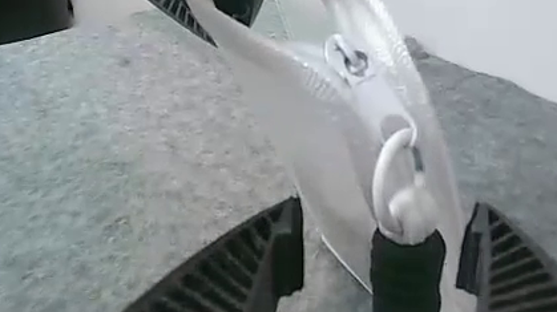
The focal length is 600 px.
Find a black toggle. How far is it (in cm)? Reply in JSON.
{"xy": [410, 287], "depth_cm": 14.7}
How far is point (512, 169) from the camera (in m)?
0.37
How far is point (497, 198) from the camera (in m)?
0.35
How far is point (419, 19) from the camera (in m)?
0.59
